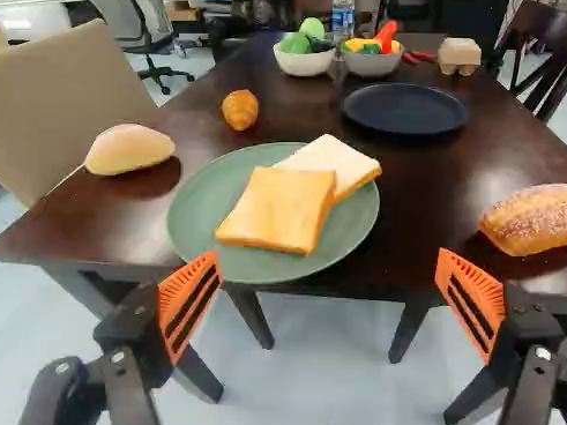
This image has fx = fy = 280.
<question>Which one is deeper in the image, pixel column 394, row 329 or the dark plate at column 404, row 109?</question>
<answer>Farther: pixel column 394, row 329</answer>
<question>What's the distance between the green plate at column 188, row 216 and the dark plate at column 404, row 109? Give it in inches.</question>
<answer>Looks like 17.7 in.</answer>
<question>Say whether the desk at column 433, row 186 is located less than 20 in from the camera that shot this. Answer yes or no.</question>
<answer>Yes</answer>
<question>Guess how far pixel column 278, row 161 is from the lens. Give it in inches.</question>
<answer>Depth: 16.8 in.</answer>
